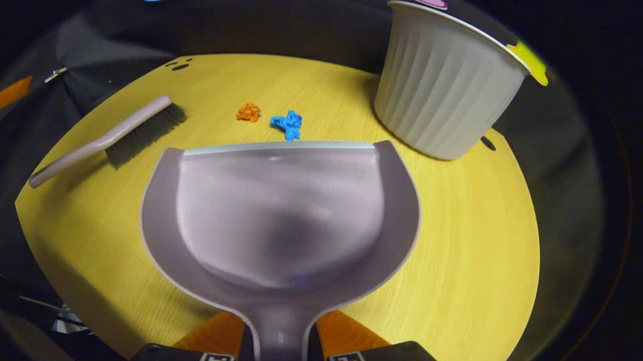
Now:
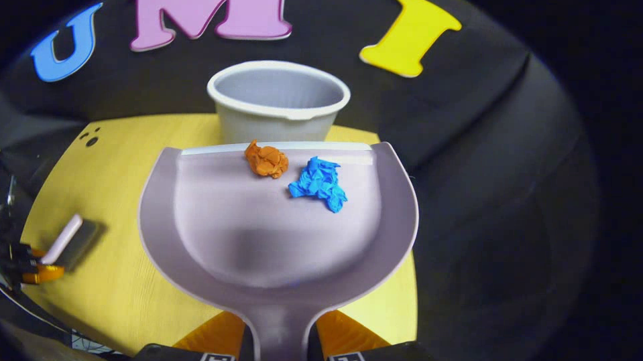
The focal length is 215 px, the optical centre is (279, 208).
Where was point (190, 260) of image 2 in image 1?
moved
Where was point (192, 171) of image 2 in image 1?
moved
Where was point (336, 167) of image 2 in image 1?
moved
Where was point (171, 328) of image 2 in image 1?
hidden
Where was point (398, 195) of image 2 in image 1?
moved
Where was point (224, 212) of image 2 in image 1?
moved
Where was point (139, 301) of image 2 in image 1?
hidden
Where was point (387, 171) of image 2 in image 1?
moved
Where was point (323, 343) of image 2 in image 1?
on the gripper
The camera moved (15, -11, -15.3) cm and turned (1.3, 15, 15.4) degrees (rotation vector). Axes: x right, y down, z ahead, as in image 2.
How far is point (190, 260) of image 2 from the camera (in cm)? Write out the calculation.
Same point in image 1: it moved, so can't triangulate
Depth by eye ≈ 15.5 cm
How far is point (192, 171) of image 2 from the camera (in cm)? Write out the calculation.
Same point in image 1: it moved, so can't triangulate
Depth by eye ≈ 19.5 cm
